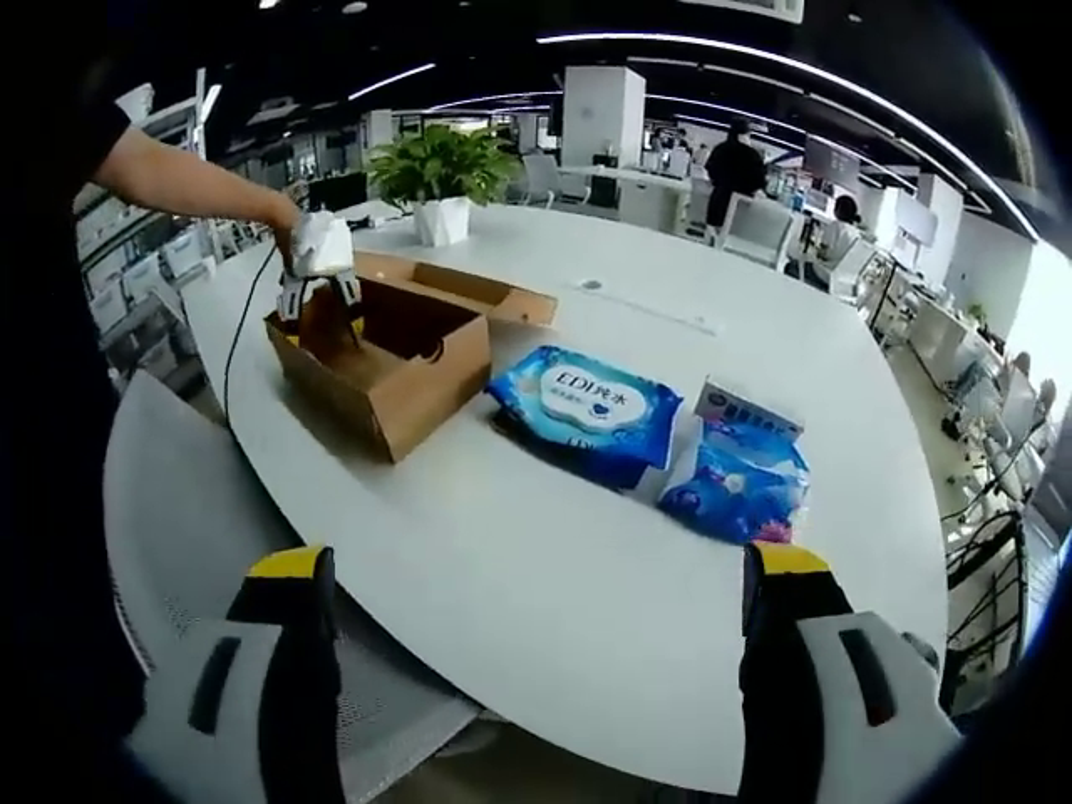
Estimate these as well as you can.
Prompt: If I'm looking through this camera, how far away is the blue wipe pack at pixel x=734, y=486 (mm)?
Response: About 245 millimeters

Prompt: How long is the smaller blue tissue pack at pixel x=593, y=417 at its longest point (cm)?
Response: About 18.1 centimeters

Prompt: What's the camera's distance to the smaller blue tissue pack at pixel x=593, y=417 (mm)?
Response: About 323 millimeters

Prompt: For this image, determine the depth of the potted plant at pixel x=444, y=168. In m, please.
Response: About 0.681 meters

